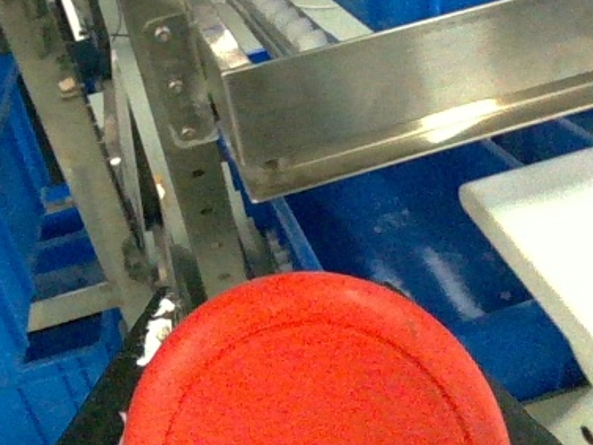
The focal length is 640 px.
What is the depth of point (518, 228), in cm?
47.4
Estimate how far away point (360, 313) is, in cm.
6.6
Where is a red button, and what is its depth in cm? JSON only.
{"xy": [320, 417], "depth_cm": 6.5}
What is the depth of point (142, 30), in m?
0.47
